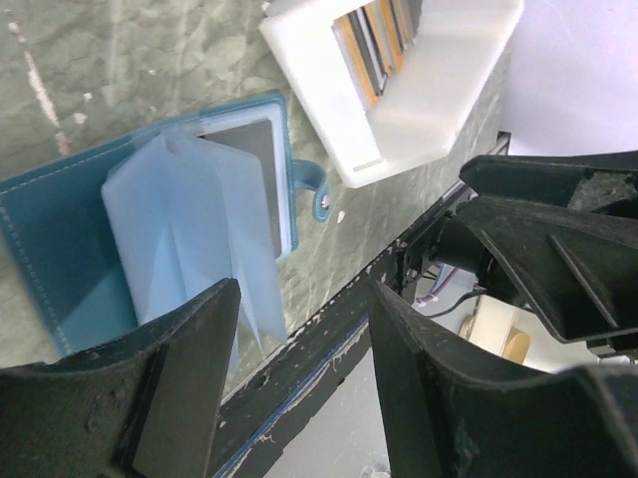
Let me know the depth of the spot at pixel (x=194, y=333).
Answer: The spot at pixel (x=194, y=333) sits about 0.099 metres away.
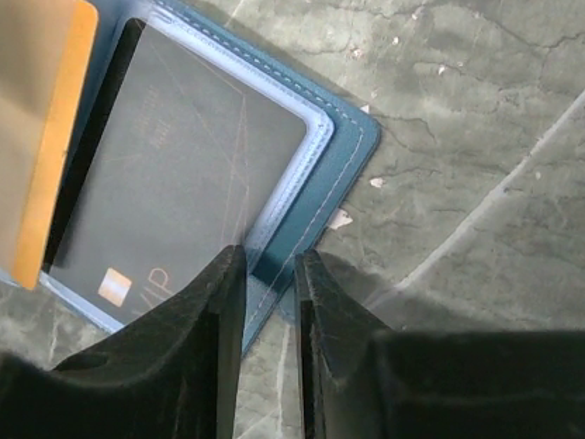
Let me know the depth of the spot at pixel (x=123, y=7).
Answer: The spot at pixel (x=123, y=7) sits about 0.142 metres away.
